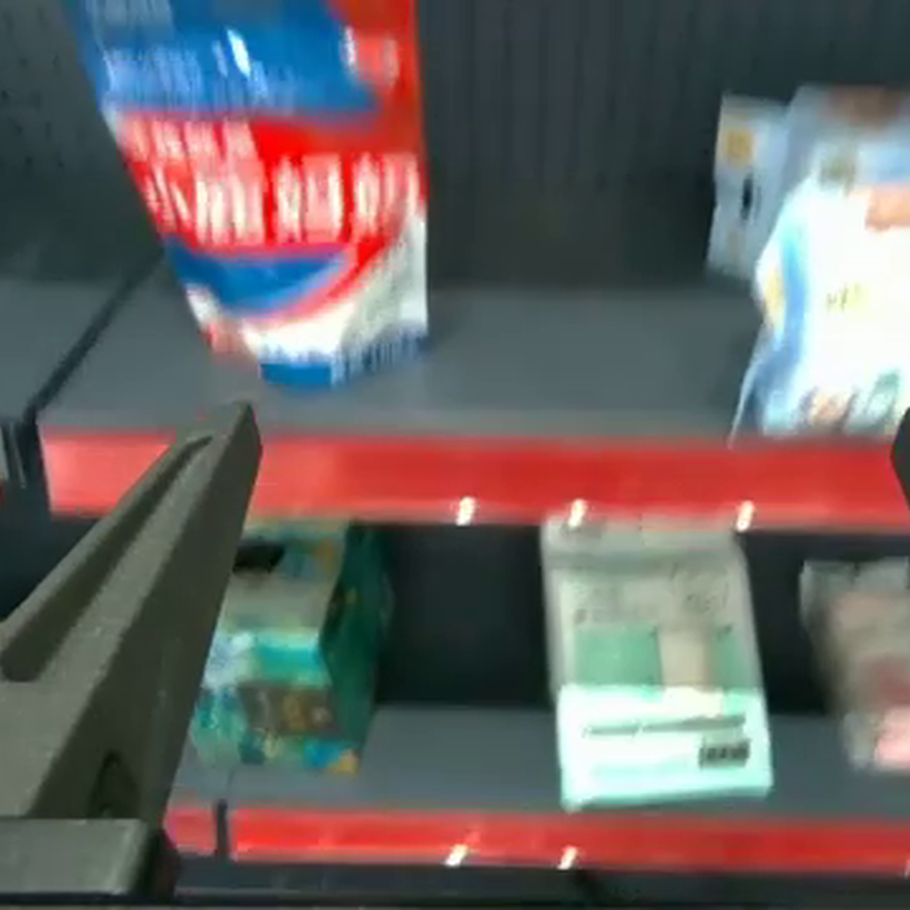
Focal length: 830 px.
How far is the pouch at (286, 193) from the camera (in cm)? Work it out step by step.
Actual size ≈ 13.2 cm
Opposite edges: (140, 193), (425, 193)
Apparent size = 425 − 140 = 285 px
Distance = focal length × actual size / apparent size = 830 × 13.2 / 285 = 38.4 cm
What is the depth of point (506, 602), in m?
0.793
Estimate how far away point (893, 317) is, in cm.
36.1
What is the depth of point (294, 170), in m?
0.369
